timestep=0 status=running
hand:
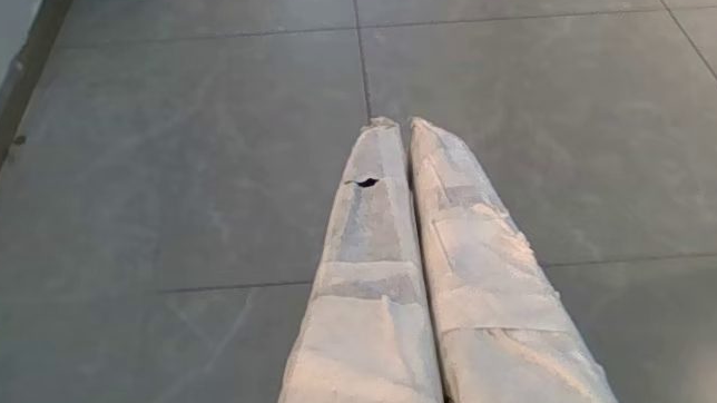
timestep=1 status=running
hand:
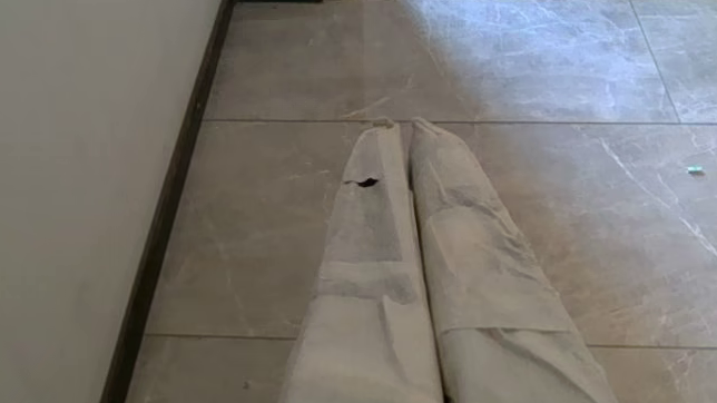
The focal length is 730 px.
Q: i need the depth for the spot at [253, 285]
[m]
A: 0.96
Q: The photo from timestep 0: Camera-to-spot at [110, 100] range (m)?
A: 1.27
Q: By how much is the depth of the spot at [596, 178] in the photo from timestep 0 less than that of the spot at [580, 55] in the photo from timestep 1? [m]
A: 0.19
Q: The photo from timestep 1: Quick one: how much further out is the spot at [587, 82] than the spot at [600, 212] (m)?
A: 0.20
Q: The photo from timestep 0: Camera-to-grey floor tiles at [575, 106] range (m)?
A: 1.22
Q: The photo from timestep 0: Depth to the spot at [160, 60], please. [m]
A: 1.35
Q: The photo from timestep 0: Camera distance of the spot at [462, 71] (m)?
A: 1.30
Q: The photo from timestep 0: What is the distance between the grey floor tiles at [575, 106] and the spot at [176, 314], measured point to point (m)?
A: 0.73
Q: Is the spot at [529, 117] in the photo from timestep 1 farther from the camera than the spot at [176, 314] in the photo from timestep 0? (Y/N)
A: Y
